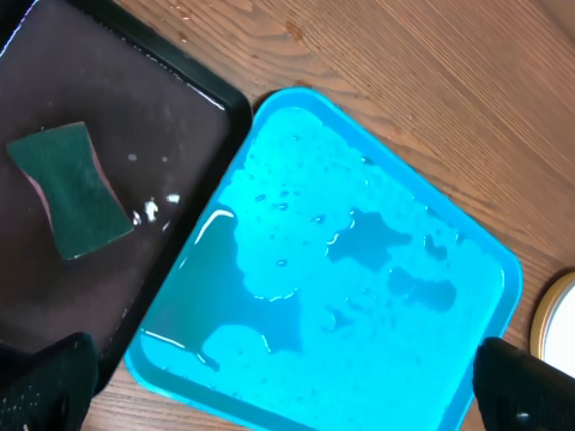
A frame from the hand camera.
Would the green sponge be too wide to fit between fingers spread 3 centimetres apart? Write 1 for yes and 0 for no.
1

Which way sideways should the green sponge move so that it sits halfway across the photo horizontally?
right

